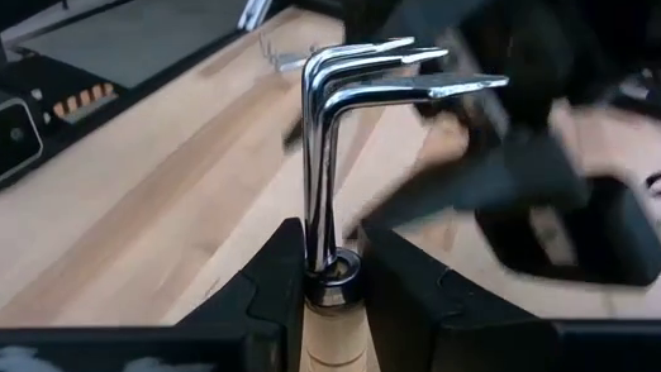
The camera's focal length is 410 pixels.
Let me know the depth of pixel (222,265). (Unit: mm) Close to 239 mm.
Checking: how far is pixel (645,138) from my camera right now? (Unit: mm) Maybe 443 mm.
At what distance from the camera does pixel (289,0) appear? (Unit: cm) Somewhere near 53.5 cm.
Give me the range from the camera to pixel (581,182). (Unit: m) Roughly 0.151 m.
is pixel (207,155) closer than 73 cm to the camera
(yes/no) Yes.
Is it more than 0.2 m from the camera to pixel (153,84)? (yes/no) Yes.
